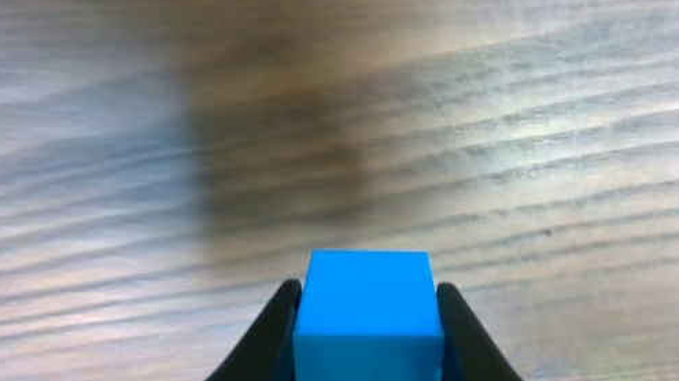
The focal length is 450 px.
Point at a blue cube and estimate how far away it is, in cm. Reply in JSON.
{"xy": [369, 335], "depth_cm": 7.3}
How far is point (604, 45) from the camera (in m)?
0.11
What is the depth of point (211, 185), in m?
0.12
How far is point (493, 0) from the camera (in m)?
0.11
